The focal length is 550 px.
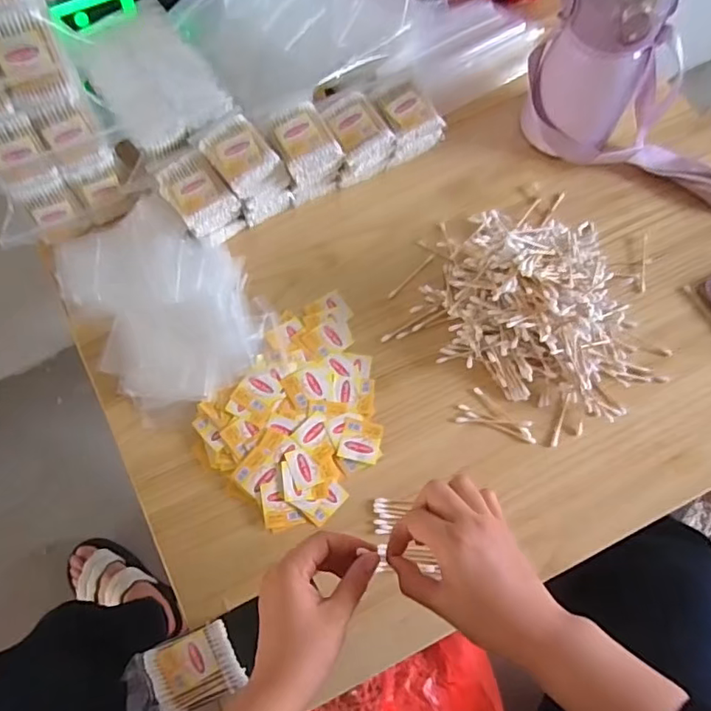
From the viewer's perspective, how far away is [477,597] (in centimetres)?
35.4

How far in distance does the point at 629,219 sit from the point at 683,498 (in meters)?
0.321

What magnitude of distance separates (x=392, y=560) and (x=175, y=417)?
10.44 inches

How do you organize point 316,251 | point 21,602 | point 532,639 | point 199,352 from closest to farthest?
point 532,639, point 199,352, point 316,251, point 21,602

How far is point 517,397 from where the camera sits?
22.04 inches

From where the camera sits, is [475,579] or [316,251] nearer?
[475,579]

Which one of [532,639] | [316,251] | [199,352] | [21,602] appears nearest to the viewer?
[532,639]

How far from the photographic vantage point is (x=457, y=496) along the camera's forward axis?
39.7 centimetres

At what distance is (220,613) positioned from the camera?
472 millimetres

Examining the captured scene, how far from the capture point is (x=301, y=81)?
65.2 centimetres

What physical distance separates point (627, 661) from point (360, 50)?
650 mm

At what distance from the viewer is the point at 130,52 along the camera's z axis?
0.641 meters

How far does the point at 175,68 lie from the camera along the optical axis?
64.2 cm

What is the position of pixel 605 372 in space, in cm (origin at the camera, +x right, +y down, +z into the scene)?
(24.8, 2.1, 57.2)

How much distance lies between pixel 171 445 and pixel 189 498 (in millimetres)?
57

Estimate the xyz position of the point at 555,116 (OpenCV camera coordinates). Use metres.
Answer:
(0.217, -0.258, 0.667)

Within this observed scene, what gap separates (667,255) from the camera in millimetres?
645

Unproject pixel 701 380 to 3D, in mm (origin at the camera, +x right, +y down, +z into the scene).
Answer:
(343, 30, 576)

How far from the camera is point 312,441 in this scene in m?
0.534

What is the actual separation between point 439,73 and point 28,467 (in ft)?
3.166

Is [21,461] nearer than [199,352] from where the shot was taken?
No

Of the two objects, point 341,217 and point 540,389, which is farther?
point 341,217

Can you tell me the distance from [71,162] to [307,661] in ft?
1.733
